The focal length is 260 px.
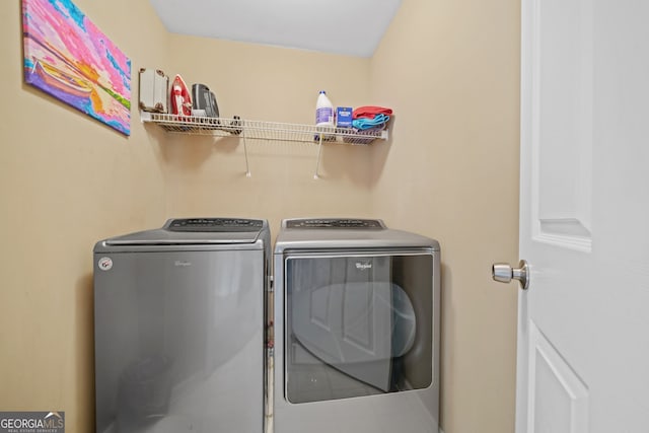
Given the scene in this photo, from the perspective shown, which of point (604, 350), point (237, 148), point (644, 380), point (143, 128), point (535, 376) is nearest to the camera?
point (644, 380)

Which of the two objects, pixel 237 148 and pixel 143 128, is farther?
pixel 237 148

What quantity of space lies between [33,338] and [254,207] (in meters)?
1.35

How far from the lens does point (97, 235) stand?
3.73ft

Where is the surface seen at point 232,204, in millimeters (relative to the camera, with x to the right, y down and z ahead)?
(-722, -96, 2016)

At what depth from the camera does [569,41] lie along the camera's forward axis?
45 centimetres

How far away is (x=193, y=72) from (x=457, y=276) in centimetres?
225

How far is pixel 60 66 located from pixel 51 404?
120cm

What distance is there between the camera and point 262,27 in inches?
72.7

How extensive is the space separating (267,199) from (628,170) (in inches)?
76.2

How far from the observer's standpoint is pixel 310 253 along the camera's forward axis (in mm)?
1141

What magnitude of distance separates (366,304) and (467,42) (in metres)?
1.18

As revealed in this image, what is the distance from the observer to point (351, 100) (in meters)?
2.20

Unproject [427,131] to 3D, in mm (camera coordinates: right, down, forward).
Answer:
(540, -447, 1344)

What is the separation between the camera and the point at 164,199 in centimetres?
189

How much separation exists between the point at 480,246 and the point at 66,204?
157cm

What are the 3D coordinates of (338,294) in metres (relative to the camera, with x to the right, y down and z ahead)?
(0.06, 0.36, 1.17)

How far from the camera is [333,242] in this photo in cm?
116

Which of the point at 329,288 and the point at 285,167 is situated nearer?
the point at 329,288

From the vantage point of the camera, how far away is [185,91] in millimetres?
1694

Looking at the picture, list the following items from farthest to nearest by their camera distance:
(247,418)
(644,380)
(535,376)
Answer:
(247,418), (535,376), (644,380)

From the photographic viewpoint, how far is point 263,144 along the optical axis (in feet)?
6.71

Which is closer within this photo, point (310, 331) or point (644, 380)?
point (644, 380)
